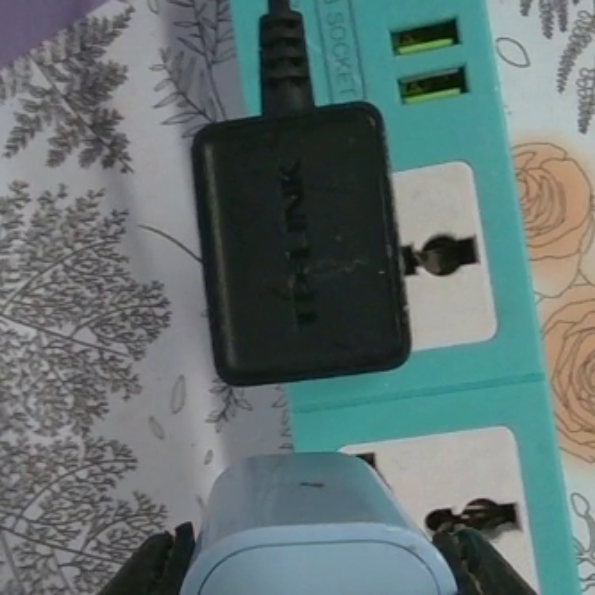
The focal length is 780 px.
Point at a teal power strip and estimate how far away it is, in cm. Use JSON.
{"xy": [442, 419], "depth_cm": 14.3}
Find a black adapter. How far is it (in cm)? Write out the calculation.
Pixel: (290, 168)
Opposite edges: (285, 114), (316, 378)
Span in pixels = √((316 - 285)² + (378 - 114)²) = 266 px
Actual span ≈ 3.4 cm
Distance from the camera = focal length × actual span / span in pixels = 780 × 3.4 / 266 = 10.0 cm
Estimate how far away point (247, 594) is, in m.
0.074
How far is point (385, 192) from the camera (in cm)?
9.8
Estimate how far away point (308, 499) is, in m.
0.086
